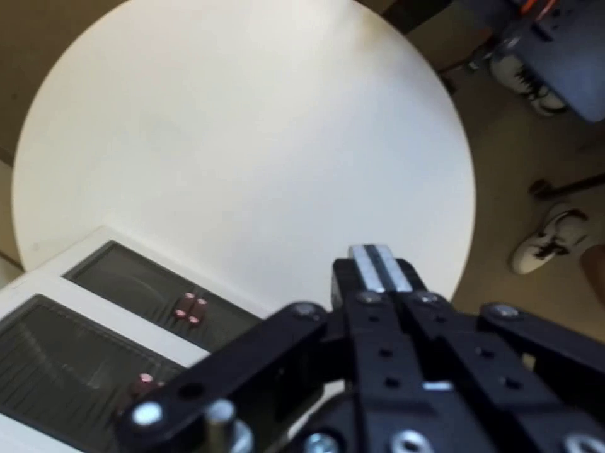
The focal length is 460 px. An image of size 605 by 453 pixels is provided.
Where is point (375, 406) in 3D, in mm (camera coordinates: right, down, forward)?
(13, 32, 83)

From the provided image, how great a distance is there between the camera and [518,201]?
1.637 meters

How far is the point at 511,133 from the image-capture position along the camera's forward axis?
158.1cm

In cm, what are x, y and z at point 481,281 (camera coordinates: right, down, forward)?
(64.7, 20.0, 170.8)

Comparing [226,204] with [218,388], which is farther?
[226,204]

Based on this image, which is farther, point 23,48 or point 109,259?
point 23,48

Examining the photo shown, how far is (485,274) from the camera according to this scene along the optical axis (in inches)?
67.00

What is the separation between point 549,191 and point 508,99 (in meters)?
0.338

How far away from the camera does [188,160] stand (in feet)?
2.928

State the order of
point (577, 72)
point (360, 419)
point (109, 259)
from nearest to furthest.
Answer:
1. point (360, 419)
2. point (577, 72)
3. point (109, 259)

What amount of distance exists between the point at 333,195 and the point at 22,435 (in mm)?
638

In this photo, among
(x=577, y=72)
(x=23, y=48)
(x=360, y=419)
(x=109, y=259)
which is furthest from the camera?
(x=23, y=48)

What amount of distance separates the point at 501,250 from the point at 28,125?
1505mm

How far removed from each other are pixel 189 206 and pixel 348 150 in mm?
331

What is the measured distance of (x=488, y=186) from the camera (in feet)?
5.338

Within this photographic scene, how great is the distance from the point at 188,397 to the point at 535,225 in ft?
5.826

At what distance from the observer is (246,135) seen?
0.882 meters

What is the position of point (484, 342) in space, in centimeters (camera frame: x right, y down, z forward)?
(4.1, 2.6, 10.5)

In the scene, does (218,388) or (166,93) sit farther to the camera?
(166,93)

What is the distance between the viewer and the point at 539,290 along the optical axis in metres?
1.716

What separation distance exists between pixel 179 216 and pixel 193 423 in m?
0.868

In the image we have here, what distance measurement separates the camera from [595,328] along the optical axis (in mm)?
1748

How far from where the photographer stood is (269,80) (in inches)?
33.77
